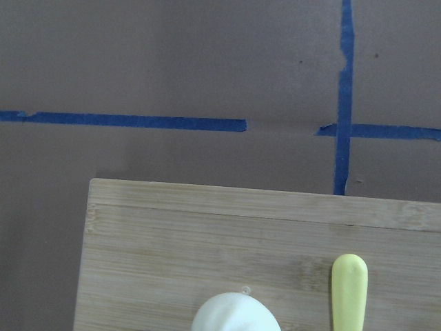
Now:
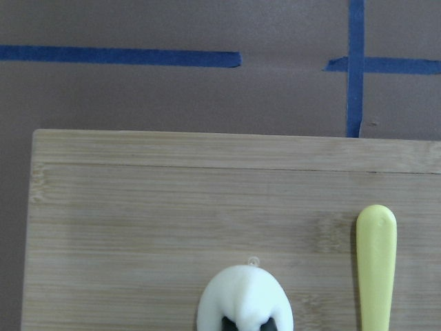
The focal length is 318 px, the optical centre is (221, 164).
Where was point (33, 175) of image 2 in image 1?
[88, 212]
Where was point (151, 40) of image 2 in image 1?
[178, 110]
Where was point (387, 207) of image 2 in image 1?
[360, 257]
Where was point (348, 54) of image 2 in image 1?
[337, 122]
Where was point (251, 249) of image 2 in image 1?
[245, 281]
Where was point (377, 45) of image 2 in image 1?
[363, 113]
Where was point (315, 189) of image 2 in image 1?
[300, 237]
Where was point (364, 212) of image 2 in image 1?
[338, 259]
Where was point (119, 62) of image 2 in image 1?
[154, 127]
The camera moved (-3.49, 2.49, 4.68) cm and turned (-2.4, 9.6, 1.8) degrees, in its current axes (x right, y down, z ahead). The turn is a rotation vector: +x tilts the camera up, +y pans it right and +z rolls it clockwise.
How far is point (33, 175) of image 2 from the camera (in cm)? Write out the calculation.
Same point in image 1: (88, 212)
Lens distortion: small
Without the rotation = (88, 212) rotated by (2.4, -9.6, -1.8) degrees = (23, 208)
Shift in y = 208 - 175 = 33 px
Pixels from centre = 208 - 164 = 44 px
Depth = (focal length * move down - pixels from centre * move ahead) / shift = (318 * 2.49 - 44 * 4.68) / 33 = (791.82 - 205.92) / 33 = 585.9 / 33 = 17.8 cm
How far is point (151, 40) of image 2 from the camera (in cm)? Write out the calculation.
Same point in image 1: (178, 110)
Lens distortion: small
Without the rotation = (178, 110) rotated by (2.4, -9.6, -1.8) degrees = (119, 96)
Shift in y = 96 - 40 = 56 px
Pixels from centre = 96 - 164 = -68 px
Depth = (focal length * move down - pixels from centre * move ahead) / shift = (318 * 2.49 - (-68) * 4.68) / 56 = (791.82 - (-318.24)) / 56 = 1110.06 / 56 = 19.8 cm
